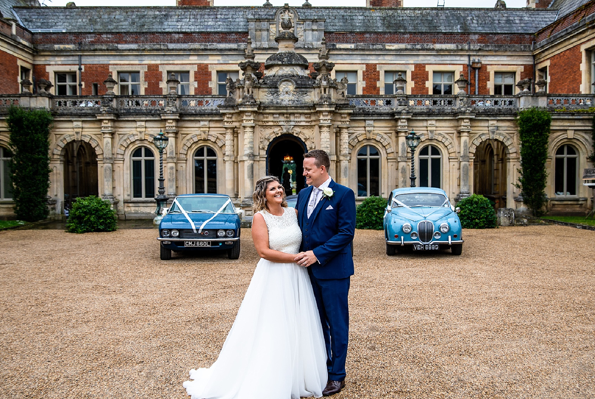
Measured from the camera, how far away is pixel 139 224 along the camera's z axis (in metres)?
19.2

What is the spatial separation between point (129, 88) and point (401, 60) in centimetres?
1531

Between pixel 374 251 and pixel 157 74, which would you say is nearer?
pixel 374 251

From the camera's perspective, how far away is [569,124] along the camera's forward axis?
68.8 ft

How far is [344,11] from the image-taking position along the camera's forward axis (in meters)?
27.9

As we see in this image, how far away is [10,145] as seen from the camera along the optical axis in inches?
790

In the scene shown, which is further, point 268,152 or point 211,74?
point 211,74

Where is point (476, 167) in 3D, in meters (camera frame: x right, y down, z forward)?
(10.66, -1.92, 28.50)

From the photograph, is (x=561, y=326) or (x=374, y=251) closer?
(x=561, y=326)

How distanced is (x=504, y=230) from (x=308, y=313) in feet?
46.5

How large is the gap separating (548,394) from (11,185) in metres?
21.7

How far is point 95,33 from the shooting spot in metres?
26.3

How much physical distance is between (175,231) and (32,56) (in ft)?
70.4

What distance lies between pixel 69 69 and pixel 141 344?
25355 mm

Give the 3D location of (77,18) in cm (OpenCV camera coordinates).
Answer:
(-1288, -1061, 2766)

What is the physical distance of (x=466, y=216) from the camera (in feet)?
56.5

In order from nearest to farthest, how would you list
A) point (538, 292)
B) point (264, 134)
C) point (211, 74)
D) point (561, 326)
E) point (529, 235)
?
point (561, 326), point (538, 292), point (529, 235), point (264, 134), point (211, 74)

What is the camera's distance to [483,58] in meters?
26.8

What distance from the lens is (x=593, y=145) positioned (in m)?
20.9

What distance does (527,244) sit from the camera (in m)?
13.2

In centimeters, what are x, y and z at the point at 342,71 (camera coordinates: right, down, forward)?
(248, -711, 2648)

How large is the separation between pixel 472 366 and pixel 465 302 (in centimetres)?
255

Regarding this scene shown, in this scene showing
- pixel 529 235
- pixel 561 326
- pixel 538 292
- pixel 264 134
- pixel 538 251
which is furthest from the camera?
pixel 264 134
